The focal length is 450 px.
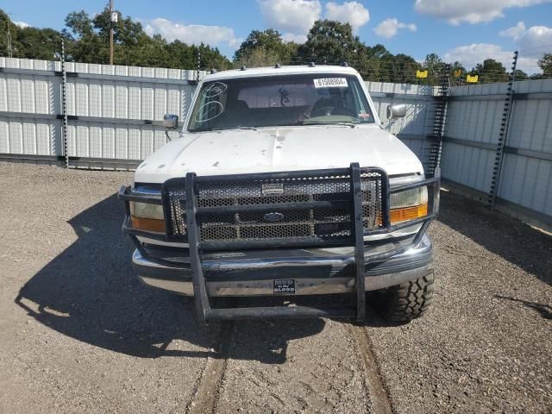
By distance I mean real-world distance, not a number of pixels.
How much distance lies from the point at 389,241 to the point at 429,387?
3.13 ft

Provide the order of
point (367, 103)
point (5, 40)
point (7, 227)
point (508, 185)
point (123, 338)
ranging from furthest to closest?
point (5, 40), point (508, 185), point (7, 227), point (367, 103), point (123, 338)

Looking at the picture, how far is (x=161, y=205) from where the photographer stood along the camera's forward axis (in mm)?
2914

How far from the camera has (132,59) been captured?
3388 cm

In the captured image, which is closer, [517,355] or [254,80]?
[517,355]

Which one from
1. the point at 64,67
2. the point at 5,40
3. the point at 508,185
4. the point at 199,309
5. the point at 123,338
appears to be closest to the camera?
the point at 199,309

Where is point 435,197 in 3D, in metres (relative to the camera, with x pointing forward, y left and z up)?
(3.03, -1.07, 0.06)

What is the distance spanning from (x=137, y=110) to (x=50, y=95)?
6.79ft

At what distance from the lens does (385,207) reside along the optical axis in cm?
277

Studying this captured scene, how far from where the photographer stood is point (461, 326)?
12.3 feet

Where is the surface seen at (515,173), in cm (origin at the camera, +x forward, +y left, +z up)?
(782, -414, 57)

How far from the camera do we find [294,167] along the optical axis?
291 cm

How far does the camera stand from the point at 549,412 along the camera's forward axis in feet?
8.70

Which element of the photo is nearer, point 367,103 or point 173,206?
point 173,206

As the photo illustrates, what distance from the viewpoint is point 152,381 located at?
298 centimetres

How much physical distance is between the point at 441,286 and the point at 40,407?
145 inches

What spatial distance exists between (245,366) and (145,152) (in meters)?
8.80

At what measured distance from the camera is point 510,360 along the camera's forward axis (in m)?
3.22

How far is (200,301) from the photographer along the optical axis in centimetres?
279

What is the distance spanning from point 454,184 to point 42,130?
9.78 meters

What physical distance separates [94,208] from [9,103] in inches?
205

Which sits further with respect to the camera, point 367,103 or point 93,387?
point 367,103

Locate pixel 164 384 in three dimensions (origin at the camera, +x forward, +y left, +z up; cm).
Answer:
(295, 73, -116)
